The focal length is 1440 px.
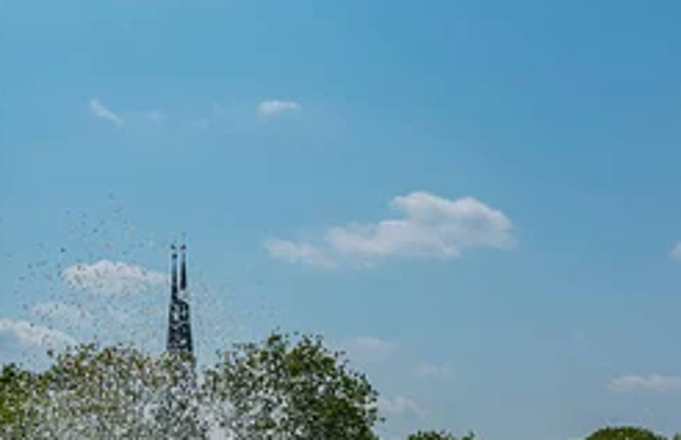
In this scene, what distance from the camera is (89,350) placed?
133ft

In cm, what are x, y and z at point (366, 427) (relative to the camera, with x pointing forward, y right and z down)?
(4263, 78, 617)

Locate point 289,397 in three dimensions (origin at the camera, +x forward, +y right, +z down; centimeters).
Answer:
(4200, -150, 520)

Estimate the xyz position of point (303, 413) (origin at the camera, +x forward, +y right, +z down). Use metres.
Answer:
(41.81, -1.09, 5.66)

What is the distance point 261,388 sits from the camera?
42056 millimetres

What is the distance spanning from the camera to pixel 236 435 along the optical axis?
40595 millimetres

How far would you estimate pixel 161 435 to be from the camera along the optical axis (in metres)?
37.9

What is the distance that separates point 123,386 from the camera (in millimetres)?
39148

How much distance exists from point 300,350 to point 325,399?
1.65 metres

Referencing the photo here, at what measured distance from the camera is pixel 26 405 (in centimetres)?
3827

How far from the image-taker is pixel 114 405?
3835cm

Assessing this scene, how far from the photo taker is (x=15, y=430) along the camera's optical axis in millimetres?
36389

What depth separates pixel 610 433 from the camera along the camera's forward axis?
2522 inches
